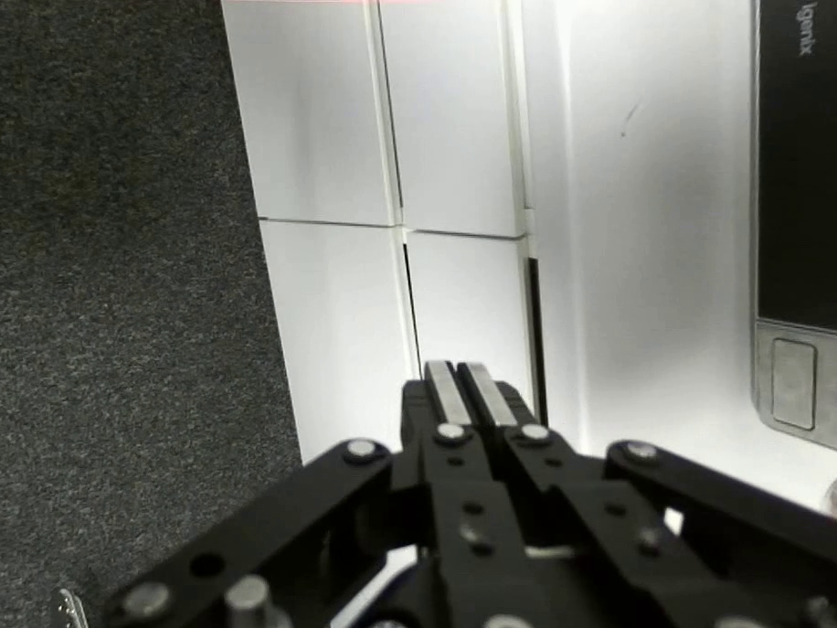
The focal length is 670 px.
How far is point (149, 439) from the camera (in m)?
1.403
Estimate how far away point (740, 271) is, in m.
0.442
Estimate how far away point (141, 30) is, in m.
1.235
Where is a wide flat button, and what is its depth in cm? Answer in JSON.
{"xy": [795, 384], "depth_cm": 44.5}
